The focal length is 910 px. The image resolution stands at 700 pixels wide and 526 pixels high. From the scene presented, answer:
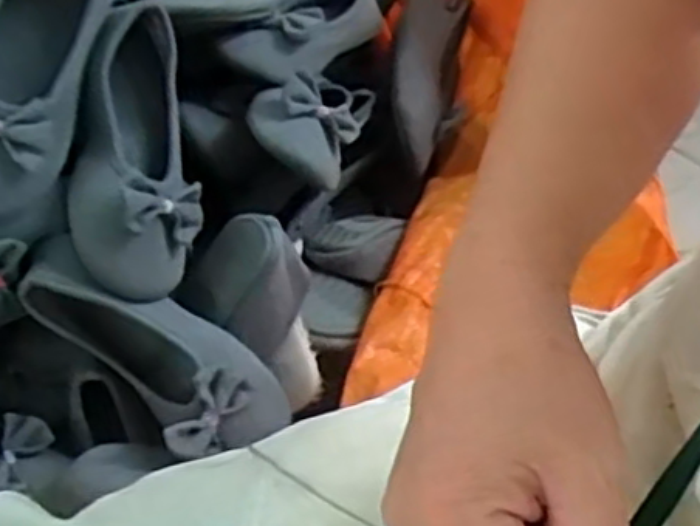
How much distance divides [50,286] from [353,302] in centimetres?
26.8

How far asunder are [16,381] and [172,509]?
0.434 m

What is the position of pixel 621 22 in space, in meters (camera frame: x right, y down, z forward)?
(0.096, -0.085, 0.330)

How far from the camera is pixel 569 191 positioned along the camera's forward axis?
0.301 meters

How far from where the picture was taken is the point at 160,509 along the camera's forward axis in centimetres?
39.7

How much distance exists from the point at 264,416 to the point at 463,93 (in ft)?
1.582

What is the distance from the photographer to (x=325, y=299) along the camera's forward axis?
0.790 m

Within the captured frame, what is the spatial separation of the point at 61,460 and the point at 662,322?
1.635ft

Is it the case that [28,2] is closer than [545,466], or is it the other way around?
[545,466]

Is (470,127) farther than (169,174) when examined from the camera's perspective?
Yes

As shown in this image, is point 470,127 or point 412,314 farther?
point 470,127

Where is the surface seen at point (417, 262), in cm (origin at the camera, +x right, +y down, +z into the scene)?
(5.9, 0.0, 80.9)

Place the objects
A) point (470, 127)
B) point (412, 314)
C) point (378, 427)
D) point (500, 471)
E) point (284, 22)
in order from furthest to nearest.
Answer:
point (470, 127) > point (284, 22) > point (412, 314) > point (378, 427) > point (500, 471)

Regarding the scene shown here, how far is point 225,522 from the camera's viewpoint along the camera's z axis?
1.275ft

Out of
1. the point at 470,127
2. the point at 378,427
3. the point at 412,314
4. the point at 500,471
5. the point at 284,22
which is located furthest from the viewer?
the point at 470,127

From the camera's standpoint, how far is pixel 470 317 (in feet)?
0.925

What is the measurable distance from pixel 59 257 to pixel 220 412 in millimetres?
170

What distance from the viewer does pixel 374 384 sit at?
2.315 ft

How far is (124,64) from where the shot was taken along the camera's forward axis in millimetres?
736

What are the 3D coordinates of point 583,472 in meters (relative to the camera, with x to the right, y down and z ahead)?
(0.066, 0.059, 0.256)

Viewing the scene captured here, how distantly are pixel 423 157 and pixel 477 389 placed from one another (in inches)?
27.93

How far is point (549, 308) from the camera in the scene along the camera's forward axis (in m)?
0.280

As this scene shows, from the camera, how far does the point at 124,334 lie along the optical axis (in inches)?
26.76
